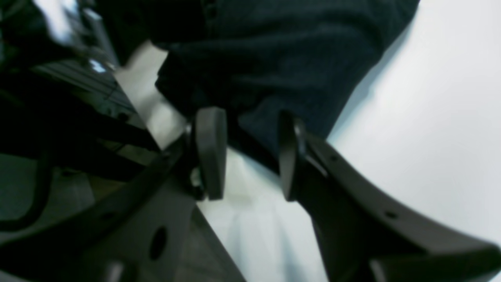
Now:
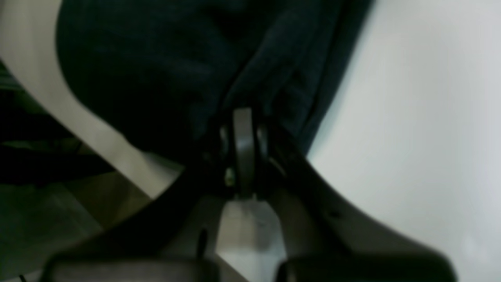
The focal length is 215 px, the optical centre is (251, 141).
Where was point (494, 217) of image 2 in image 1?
out of view
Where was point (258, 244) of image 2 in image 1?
out of view
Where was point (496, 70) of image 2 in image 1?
out of view
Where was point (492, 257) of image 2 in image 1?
out of view
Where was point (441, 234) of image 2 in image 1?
out of view
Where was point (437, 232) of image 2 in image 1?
out of view
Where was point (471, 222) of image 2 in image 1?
out of view
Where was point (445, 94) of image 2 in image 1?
out of view
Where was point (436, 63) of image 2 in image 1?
out of view
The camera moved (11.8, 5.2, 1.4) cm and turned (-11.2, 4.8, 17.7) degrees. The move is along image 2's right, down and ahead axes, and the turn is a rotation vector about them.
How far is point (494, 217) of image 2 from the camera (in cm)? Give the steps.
In image 1: out of view, so can't triangulate
Depth by eye ≈ 8.6 cm
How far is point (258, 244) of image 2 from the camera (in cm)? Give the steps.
In image 1: out of view, so can't triangulate
Depth by eye ≈ 12.7 cm
